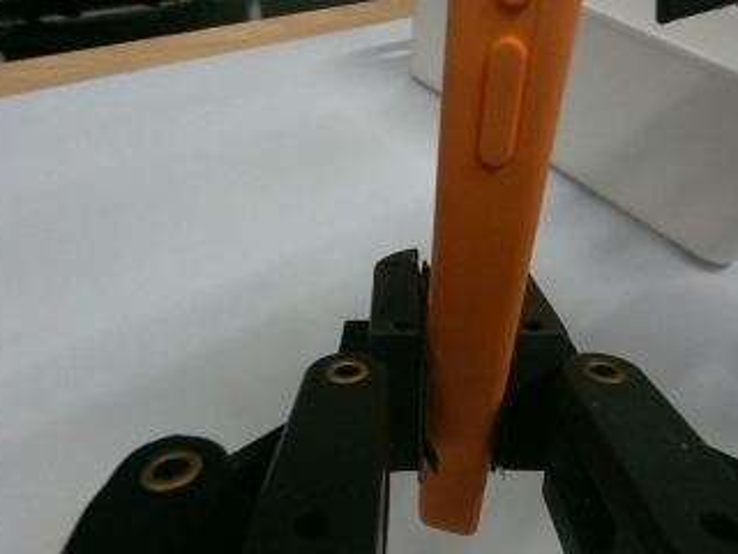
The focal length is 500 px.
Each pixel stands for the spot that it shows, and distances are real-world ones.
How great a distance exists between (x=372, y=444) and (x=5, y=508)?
0.16m

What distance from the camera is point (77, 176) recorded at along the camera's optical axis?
0.28m

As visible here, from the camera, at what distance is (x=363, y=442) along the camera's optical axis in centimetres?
6.1

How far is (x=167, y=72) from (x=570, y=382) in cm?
37.7

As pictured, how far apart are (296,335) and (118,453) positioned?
2.99 inches

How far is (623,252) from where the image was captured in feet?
0.87

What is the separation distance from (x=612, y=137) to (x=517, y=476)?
0.19 m

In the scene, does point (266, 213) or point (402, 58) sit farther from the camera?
point (402, 58)

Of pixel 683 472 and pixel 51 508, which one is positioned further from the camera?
pixel 51 508

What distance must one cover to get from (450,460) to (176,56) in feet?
1.43

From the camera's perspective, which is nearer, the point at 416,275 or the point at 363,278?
the point at 416,275

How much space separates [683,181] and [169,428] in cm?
26.1

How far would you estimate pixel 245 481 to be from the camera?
6.7 cm

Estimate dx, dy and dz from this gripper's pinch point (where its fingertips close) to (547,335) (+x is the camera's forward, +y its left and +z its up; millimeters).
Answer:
(-33, -12, -2)

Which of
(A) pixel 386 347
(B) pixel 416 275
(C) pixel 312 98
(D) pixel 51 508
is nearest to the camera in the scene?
(A) pixel 386 347

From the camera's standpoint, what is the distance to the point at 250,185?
28.2 centimetres

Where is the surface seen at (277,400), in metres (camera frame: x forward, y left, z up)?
(0.193, 0.034, -0.047)

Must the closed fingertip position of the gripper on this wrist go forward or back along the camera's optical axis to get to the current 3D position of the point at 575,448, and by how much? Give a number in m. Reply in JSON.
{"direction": "back", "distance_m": 0.040}

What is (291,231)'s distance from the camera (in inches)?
10.16

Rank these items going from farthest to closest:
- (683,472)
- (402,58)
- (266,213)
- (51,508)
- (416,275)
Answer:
(402,58), (266,213), (51,508), (416,275), (683,472)

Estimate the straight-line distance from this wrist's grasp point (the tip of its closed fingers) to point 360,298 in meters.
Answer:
0.12

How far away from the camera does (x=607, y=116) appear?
262mm

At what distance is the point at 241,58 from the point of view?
1.276 feet

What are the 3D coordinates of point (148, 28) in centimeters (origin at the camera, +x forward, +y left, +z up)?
(187.1, 80.2, 90.6)

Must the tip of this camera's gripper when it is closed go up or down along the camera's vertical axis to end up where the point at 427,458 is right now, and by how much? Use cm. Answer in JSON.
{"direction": "down", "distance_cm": 2.4}

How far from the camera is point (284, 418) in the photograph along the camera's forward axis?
18.7cm

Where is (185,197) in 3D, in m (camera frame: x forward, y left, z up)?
(0.271, 0.097, 0.042)
